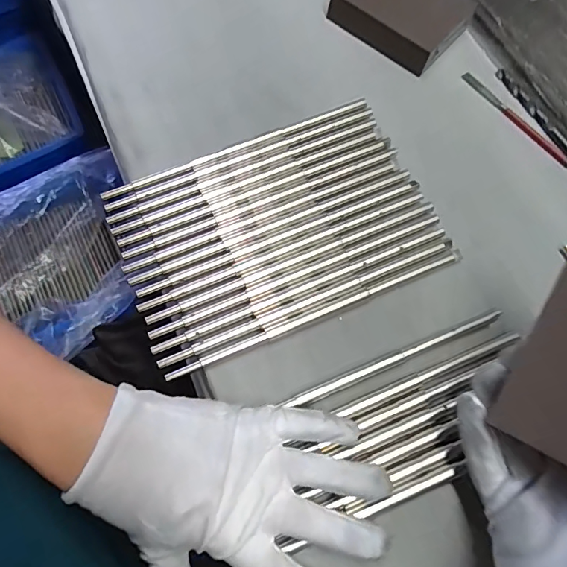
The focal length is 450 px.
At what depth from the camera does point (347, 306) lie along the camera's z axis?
299 millimetres

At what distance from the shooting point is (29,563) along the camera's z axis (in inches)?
6.90

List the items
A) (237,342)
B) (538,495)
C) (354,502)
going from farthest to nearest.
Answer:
(237,342) > (354,502) > (538,495)

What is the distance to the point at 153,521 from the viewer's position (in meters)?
0.213

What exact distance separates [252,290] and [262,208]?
0.062 meters

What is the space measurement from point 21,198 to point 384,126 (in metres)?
0.669

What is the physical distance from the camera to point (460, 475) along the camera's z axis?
269 millimetres

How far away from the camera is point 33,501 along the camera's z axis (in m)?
0.196

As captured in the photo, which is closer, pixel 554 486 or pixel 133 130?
pixel 554 486

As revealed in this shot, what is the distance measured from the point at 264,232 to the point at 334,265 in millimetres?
53

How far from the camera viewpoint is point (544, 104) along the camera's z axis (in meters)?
0.367

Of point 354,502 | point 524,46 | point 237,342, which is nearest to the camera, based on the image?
point 354,502

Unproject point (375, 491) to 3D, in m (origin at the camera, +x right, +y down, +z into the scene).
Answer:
(0.050, 0.114, 0.249)

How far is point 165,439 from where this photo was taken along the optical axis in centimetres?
21.9

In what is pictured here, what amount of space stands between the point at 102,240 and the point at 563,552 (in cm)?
76.7

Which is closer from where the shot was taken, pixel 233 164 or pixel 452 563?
pixel 452 563

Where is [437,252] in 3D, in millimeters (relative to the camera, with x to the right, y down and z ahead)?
(104, -21, 317)

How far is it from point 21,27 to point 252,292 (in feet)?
3.460

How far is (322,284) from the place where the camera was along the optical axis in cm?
30.2

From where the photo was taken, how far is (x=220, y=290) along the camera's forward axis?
0.295m

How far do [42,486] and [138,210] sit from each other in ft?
0.603

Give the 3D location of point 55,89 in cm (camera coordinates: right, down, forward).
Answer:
(-50.8, -43.2, 94.8)

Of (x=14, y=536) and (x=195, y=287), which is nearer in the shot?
(x=14, y=536)
